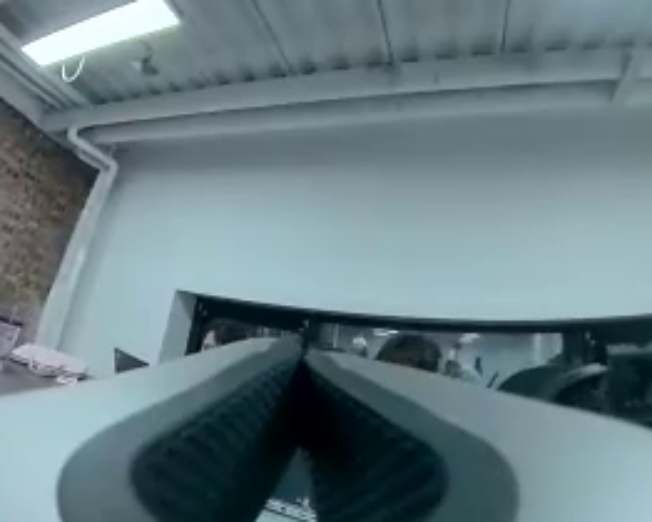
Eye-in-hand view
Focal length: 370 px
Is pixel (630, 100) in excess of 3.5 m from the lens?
no
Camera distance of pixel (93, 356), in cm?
Maybe 251.0 cm.
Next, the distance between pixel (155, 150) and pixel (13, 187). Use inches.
Best guess: 45.8 in.
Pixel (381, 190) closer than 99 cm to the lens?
no
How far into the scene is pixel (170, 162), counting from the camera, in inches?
109.1 in or so.
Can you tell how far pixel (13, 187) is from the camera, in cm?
Roughly 227.1 cm.
